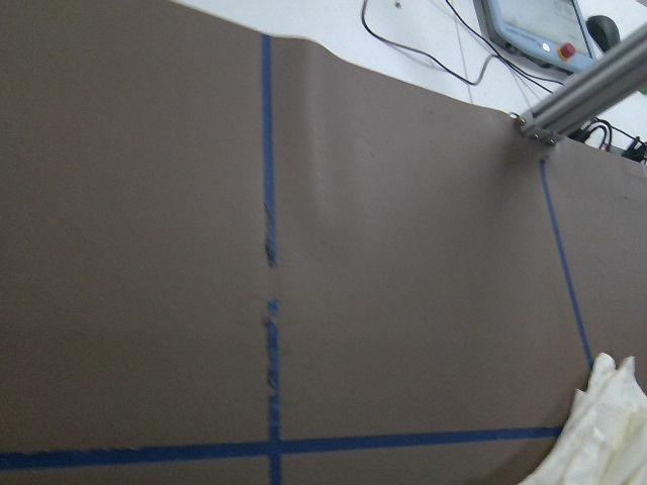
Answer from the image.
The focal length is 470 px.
Q: Which is closer: the surface at (576, 324), the surface at (115, 244)? Format: JSON
A: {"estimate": "surface at (115, 244)"}
Q: Tell me which of the surface at (343, 195) and the surface at (47, 359) is more distant from the lens. Format: JSON
A: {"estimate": "surface at (343, 195)"}
Q: i need the depth for the surface at (37, 190)
Measure in inches. Format: JSON
A: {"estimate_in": 13.7}
Q: Where along the depth axis is the surface at (97, 222), counting from the camera, in inches? Format: JSON
A: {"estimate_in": 14.2}
